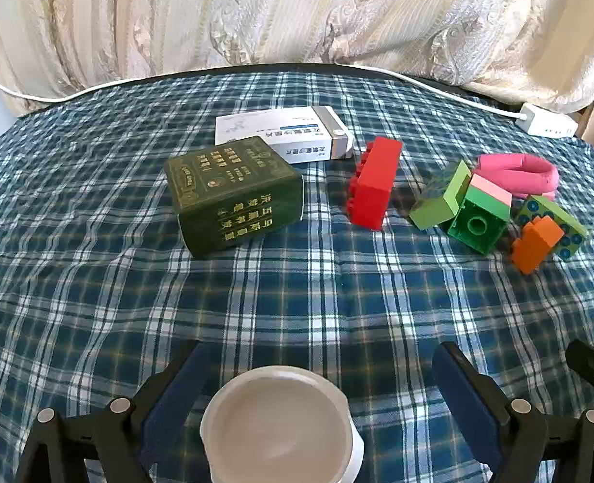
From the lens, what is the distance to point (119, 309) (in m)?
0.13

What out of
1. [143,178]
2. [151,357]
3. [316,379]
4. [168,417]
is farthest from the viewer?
[143,178]

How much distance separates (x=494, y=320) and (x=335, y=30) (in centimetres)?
41.9

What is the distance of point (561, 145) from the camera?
33.4 cm

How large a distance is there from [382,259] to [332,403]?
9.2cm

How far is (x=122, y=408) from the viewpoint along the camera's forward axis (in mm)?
62

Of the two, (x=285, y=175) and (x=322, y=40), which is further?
(x=322, y=40)

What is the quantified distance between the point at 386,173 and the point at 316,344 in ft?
0.34

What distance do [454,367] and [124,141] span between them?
1.028ft

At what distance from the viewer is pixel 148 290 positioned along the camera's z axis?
5.56 inches

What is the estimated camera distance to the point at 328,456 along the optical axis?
0.256 feet

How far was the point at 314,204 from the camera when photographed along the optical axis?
18.6 cm

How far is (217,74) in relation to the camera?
378 mm

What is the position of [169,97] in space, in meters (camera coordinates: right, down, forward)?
(-0.162, -0.181, 0.320)

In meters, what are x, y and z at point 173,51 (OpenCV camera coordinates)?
(-0.199, -0.300, 0.369)

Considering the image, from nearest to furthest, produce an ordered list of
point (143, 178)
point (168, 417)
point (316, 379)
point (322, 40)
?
point (168, 417)
point (316, 379)
point (143, 178)
point (322, 40)

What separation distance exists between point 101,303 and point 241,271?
8.3 centimetres

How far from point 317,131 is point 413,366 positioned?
172 millimetres

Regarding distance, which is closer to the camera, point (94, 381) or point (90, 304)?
point (94, 381)

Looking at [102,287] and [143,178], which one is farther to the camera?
[143,178]

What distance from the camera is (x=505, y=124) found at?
1.102ft

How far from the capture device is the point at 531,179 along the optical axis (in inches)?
6.14

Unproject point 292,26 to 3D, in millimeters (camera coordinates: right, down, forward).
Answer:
(-13, -314, 352)
